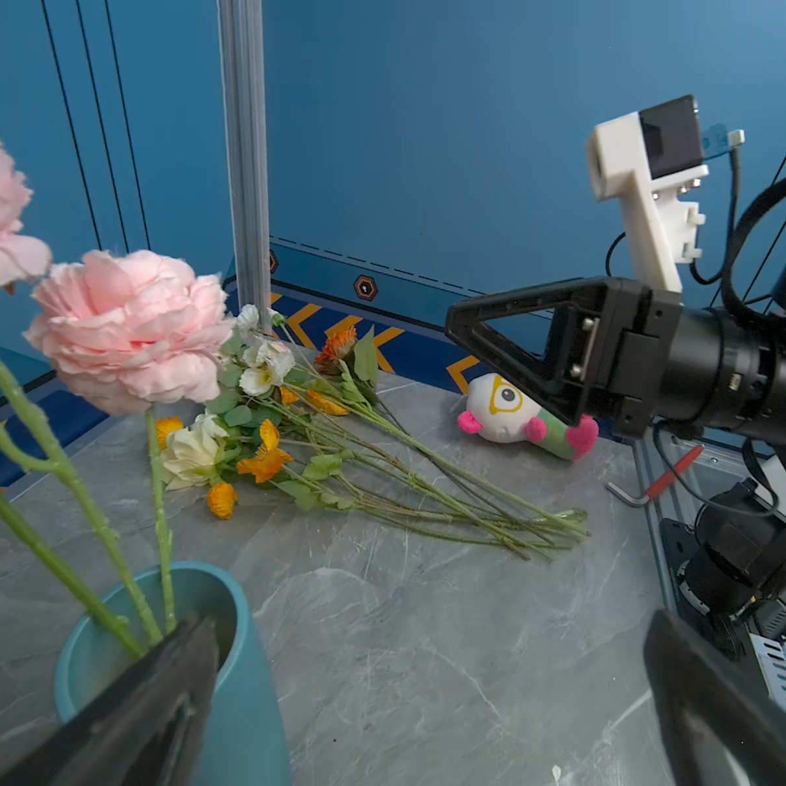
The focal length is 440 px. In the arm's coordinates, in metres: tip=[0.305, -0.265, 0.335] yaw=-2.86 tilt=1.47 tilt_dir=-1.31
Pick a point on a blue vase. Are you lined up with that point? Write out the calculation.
Blue vase: pixel (245, 754)
Where the gripper would land if lowered straight down: below the picture
Offset right in the picture ≈ -0.062 m
Offset up in the picture ≈ 0.038 m
Picture right, in the arm's axes = (cos(yaw), sin(yaw)) = (cos(-2.86), sin(-2.86)) = (-0.961, -0.278)
Picture up, in the arm's axes = (-sin(yaw), cos(yaw)) = (0.278, -0.961)
Move = offset right * picture right + offset up * picture up = -0.062 * (-0.961, -0.278) + 0.038 * (0.278, -0.961) = (0.070, -0.019) m
New position = tip + move = (0.305, -0.265) + (0.070, -0.019) = (0.375, -0.284) m
Length of the move = sqrt(0.070^2 + (-0.019)^2) = 0.073 m
Lined up (within 0.02 m)? 0.073 >= 0.02, so no
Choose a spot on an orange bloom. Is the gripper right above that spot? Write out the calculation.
Orange bloom: pixel (271, 456)
Where the gripper would land if lowered straight down: below the picture
Offset right in the picture ≈ -0.133 m
Offset up in the picture ≈ 0.322 m
Picture right, in the arm's axes = (cos(yaw), sin(yaw)) = (cos(-2.86), sin(-2.86)) = (-0.961, -0.278)
Picture up, in the arm's axes = (-sin(yaw), cos(yaw)) = (0.278, -0.961)
Move = offset right * picture right + offset up * picture up = -0.133 * (-0.961, -0.278) + 0.322 * (0.278, -0.961) = (0.217, -0.272) m
New position = tip + move = (0.305, -0.265) + (0.217, -0.272) = (0.522, -0.537) m
Length of the move = sqrt(0.217^2 + (-0.272)^2) = 0.348 m
Lined up (within 0.02 m)? 0.348 >= 0.02, so no
